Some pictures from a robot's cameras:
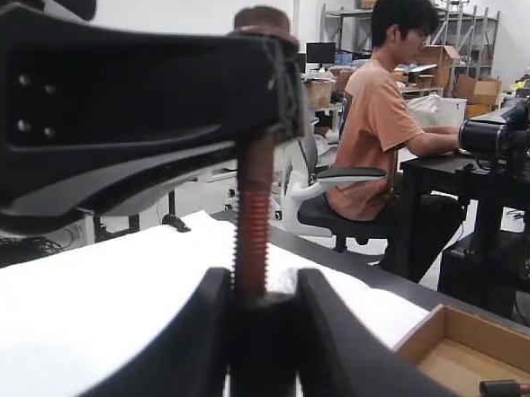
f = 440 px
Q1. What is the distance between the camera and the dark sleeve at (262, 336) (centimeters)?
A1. 10.2 cm

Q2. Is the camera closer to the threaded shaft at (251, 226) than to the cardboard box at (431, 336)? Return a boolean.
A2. True

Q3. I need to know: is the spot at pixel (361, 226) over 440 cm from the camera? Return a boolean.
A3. False

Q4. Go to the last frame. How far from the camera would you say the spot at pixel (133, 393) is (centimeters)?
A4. 6.5 cm

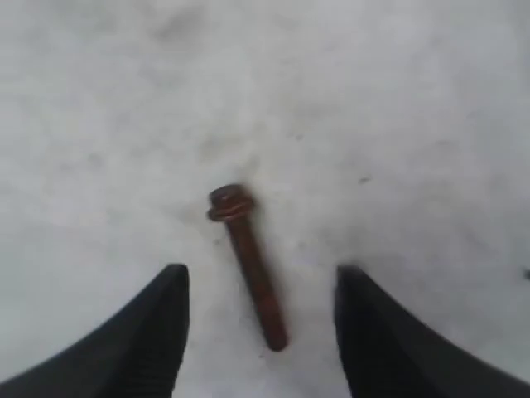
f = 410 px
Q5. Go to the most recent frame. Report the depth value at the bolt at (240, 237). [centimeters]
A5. 16.3 cm

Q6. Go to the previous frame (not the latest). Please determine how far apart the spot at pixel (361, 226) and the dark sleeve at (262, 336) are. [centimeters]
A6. 181.3 cm

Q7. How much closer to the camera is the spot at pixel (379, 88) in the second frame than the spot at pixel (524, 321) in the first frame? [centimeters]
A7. 180.5 cm

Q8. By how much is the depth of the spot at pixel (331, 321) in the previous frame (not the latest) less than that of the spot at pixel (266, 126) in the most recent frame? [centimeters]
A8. 7.3 cm

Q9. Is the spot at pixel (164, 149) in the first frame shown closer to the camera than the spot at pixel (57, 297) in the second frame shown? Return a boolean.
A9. True

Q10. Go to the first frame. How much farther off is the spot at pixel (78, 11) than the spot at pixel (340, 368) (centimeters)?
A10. 11.7 cm

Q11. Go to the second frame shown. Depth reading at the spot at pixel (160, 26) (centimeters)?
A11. 15.8 cm

